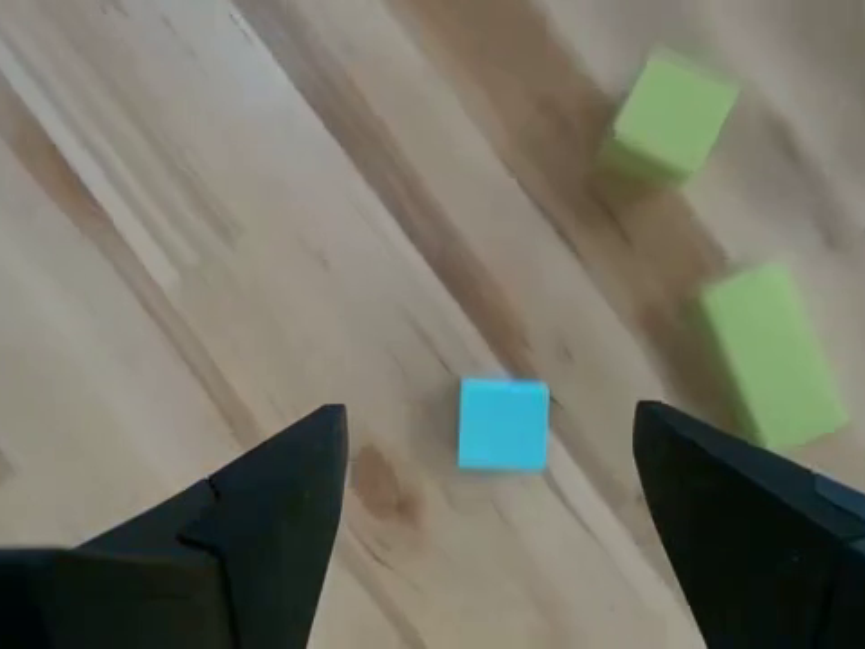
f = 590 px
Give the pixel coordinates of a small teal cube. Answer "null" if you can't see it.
(501, 428)
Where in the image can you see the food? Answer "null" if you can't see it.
null
